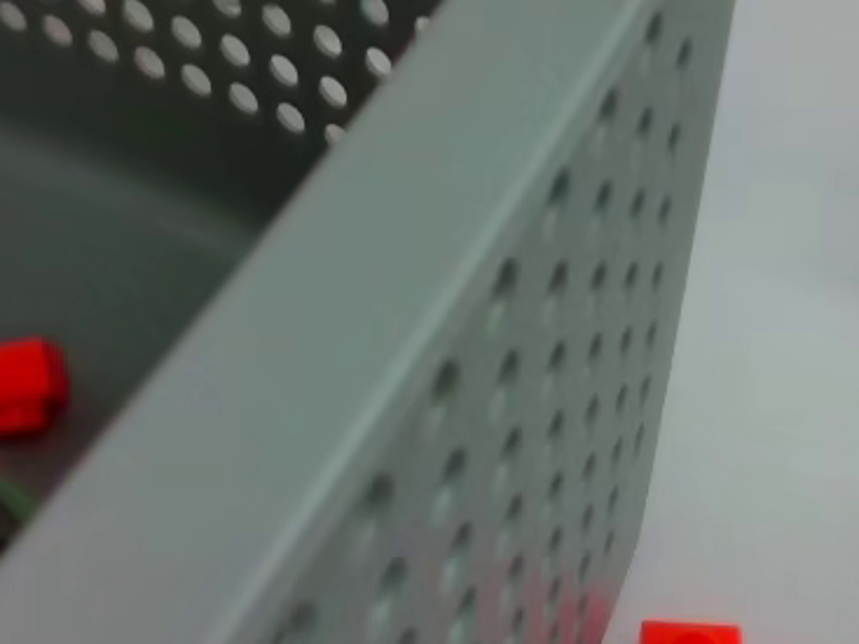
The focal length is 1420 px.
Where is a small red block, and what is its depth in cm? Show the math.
Pixel: (15, 382)
Opposite edges: (3, 345), (17, 433)
Span in pixels = √((17 − 3)² + (433 − 345)²) = 89 px
Physical span ≈ 1.6 cm
Depth = focal length × physical span ÷ span in pixels = 1420 × 1.6 ÷ 89 = 25.5 cm
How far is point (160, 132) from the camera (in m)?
0.28
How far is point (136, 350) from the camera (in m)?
0.27
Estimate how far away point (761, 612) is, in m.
0.23
